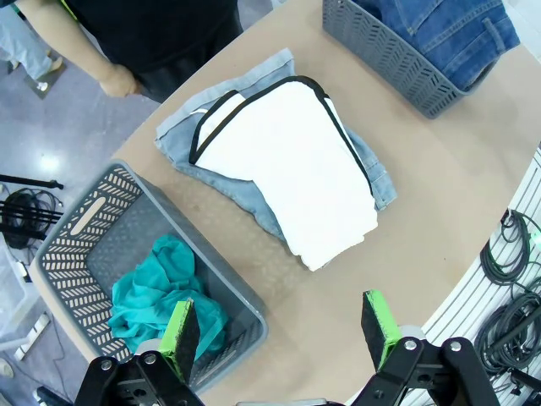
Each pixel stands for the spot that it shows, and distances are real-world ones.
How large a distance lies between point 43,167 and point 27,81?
2.632 ft

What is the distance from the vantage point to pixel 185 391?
0.082 metres

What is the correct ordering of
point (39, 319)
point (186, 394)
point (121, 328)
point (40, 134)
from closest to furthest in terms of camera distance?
point (186, 394), point (121, 328), point (39, 319), point (40, 134)

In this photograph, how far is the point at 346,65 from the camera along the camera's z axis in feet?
1.655

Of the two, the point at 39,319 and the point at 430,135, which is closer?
the point at 430,135

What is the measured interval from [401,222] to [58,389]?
1.996 metres

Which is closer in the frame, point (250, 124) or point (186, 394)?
point (186, 394)

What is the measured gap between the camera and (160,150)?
0.503 metres

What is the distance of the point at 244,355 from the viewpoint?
0.332 meters

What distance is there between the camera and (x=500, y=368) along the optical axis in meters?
0.512

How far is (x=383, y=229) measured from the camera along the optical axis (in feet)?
1.523

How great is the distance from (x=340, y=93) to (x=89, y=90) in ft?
5.427

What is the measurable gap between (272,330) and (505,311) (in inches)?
22.11

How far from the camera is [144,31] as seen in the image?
503 mm

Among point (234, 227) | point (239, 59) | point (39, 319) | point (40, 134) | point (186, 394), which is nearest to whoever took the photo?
point (186, 394)

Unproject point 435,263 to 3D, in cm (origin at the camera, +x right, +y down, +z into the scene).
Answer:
(27.7, 9.8, 45.1)

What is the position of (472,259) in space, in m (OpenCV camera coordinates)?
(0.355, 0.096, 0.447)

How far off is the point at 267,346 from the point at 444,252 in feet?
1.085

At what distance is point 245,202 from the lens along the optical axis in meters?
0.454

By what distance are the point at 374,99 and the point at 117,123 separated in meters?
1.424

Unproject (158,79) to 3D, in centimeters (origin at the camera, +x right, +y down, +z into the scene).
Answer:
(-26.8, -30.1, 66.6)

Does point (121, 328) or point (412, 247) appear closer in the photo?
point (121, 328)

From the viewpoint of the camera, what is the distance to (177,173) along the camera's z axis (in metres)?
0.496
